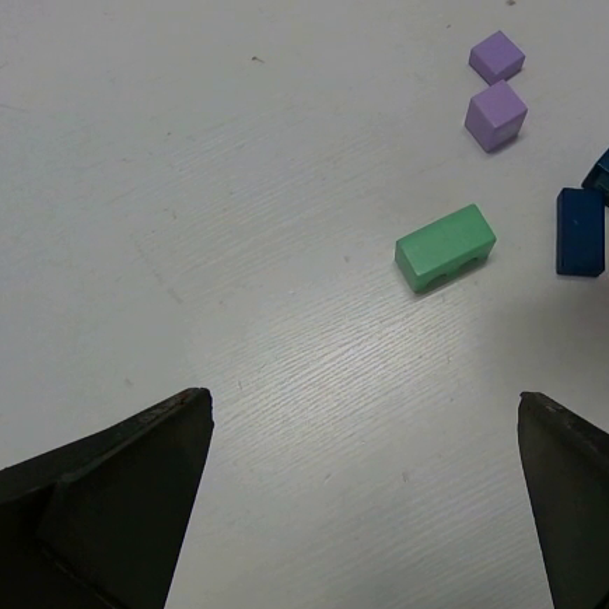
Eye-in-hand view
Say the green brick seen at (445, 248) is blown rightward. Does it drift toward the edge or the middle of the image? the edge
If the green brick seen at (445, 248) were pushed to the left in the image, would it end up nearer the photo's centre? yes
